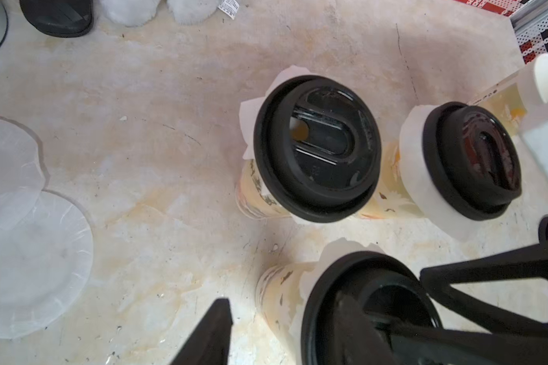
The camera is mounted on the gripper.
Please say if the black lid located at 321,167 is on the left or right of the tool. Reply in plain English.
Relative to the gripper, the black lid located at 321,167 is on the right.

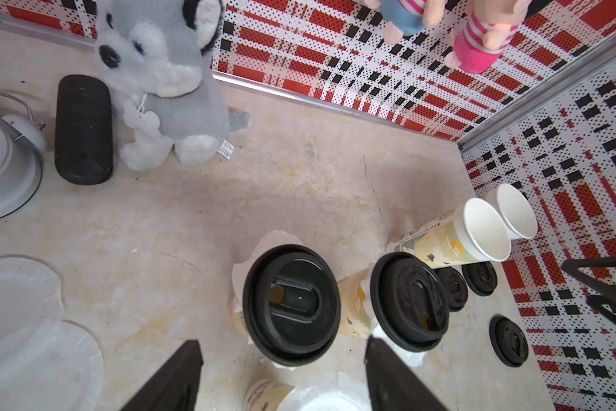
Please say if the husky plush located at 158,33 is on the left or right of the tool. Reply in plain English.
Relative to the gripper, the husky plush located at 158,33 is on the left.

